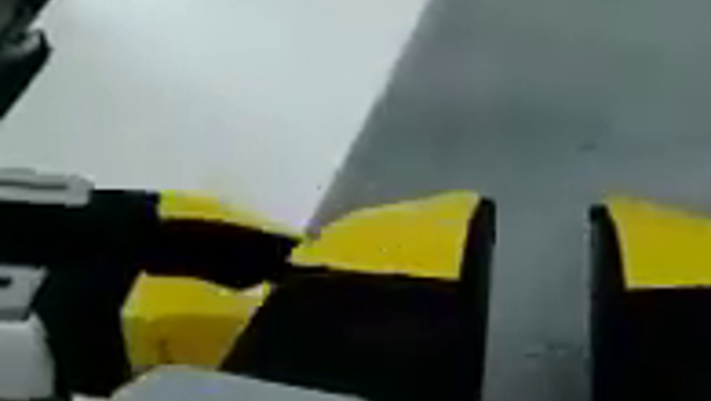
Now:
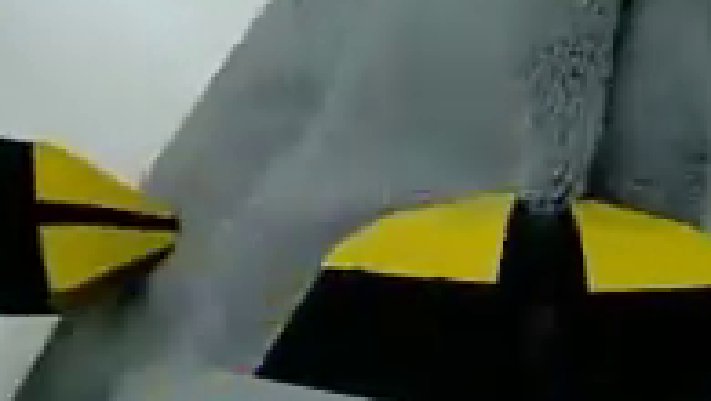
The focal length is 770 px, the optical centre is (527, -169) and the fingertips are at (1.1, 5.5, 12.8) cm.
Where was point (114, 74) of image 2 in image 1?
[242, 139]
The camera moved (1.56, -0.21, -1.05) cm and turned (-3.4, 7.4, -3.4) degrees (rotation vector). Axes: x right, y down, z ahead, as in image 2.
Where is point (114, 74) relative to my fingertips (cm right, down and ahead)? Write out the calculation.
Match in image 1: (242, 139)
Lens distortion: too large to triangulate
Depth ~ 28.4 cm
Right of the camera ~ -17.7 cm
Down from the camera ~ 10.4 cm
Offset = (right, down, depth) - fingertips = (-17.7, 10.4, 28.4) - (1.1, 5.5, 12.8) = (-18.8, 4.9, 15.6) cm
Is that point where the fingertips would close? no
